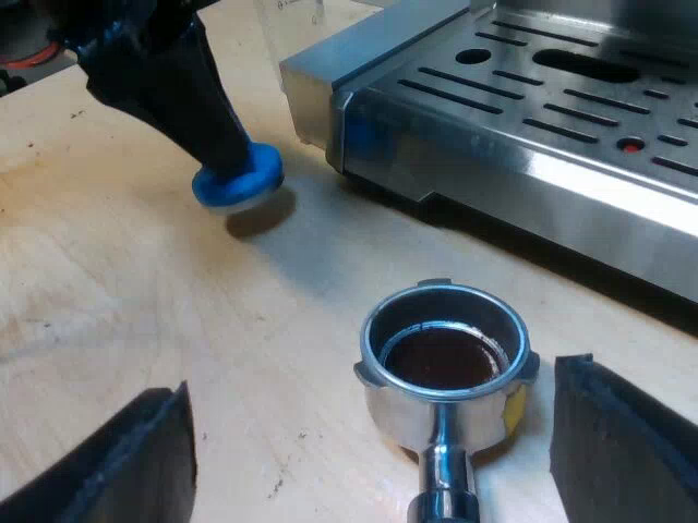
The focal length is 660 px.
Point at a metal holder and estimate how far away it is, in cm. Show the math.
Pixel: (471, 337)
Edges: (378, 427), (536, 371)
Apparent span = sqrt((536 - 378)^2 + (427 - 371)^2) = 168 px
Real span ≈ 6.0 cm
Distance from the camera = focal length * real span / apparent span = 660 * 6.0 / 168 = 23.6 cm
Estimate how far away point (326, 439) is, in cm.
26.0
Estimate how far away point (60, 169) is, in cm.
45.7
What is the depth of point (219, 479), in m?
0.254
